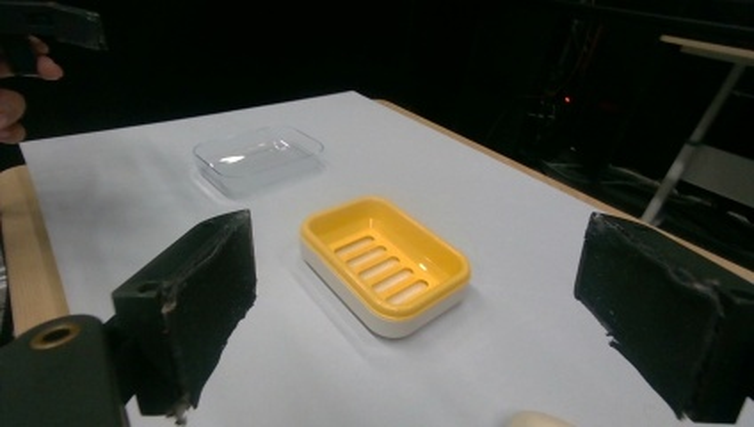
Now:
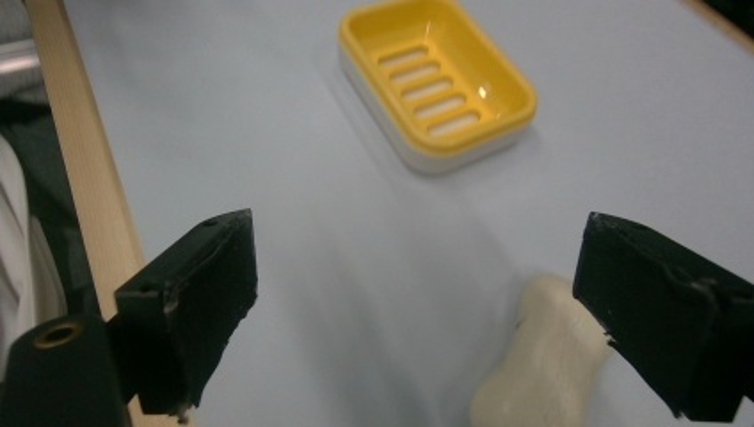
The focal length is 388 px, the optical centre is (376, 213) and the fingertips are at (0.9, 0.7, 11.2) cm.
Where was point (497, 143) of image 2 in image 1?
[446, 303]
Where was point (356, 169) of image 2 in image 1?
[329, 345]
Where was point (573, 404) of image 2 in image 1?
out of view
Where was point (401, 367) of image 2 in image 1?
out of view
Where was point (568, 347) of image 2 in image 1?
out of view
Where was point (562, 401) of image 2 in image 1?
out of view
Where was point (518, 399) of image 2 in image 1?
out of view
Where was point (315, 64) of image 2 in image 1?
[281, 262]
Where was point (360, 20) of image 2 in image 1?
[316, 221]
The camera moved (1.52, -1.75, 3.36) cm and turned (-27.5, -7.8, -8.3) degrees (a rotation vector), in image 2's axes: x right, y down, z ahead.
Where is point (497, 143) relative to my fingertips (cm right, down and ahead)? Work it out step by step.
Match in image 1: (446, 303)
Lens distortion: small
With the camera's turn undone = (446, 303) rotated by (27.5, 7.8, 8.3) degrees = (503, 127)
Disparity in y = 127 - 143 = -16 px
Pixels from centre = 127 - 213 = -86 px
Depth = (focal length * move down - pixels from centre * move ahead) / disparity = (388 * (-1.75) - (-86) * 3.36) / (-16) = (-679 - (-288.96)) / (-16) = -390.04 / (-16) = 24.4 cm
Right of the camera = (x - centre x) * depth / focal length = (497 - 376) * 24.4 / 388 = 7.6 cm
Down from the camera = (y - centre y) * depth / focal length = (143 - 213) * 24.4 / 388 = -4.4 cm
From the fingertips = (right, down, depth) - fingertips = (7.6, -4.4, 24.4) - (0.9, 0.7, 11.2) = (6.7, -5.1, 13.2) cm
Between the fingers? no
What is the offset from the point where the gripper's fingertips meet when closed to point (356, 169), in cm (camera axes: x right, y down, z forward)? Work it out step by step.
Match in image 1: (329, 345)
Lens distortion: small
With the camera's turn undone = (329, 345) rotated by (27.5, 7.8, 8.3) degrees = (379, 150)
Disparity in x = 379 - 356 = 23 px
Pixels from centre = 379 - 376 = 3 px
Depth = (focal length * move right - pixels from centre * move ahead) / disparity = (388 * 1.52 - 3 * 3.36) / 23 = (589.76 - 10.08) / 23 = 579.68 / 23 = 25.2 cm
Right of the camera = (x - centre x) * depth / focal length = (356 - 376) * 25.2 / 388 = -1.3 cm
Down from the camera = (y - centre y) * depth / focal length = (169 - 213) * 25.2 / 388 = -2.9 cm
From the fingertips = (right, down, depth) - fingertips = (-1.3, -2.9, 25.2) - (0.9, 0.7, 11.2) = (-2.2, -3.6, 14.0) cm
Between the fingers? no
